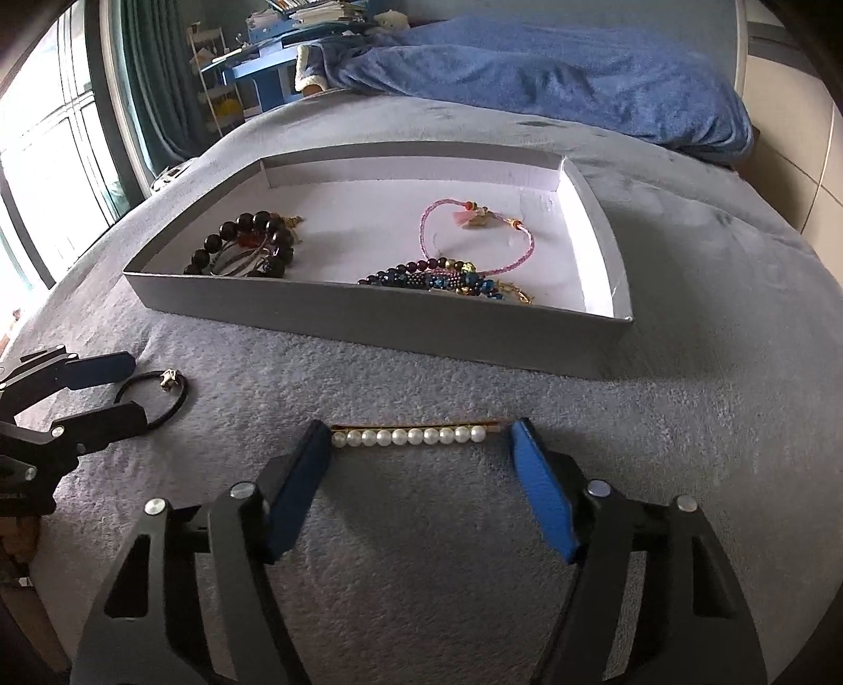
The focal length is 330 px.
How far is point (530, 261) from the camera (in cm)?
17.6
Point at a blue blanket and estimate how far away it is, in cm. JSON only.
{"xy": [560, 86], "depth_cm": 58.0}
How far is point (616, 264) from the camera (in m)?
0.121
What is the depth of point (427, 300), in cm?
11.0
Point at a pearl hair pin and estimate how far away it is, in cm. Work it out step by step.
Pixel: (443, 433)
Opposite edges: (332, 436), (488, 433)
Span in pixels = √((488 - 332)² + (436 - 433)²) = 156 px
Real span ≈ 5.6 cm
Depth = focal length · real span / span in pixels = 330 · 5.6 / 156 = 11.8 cm
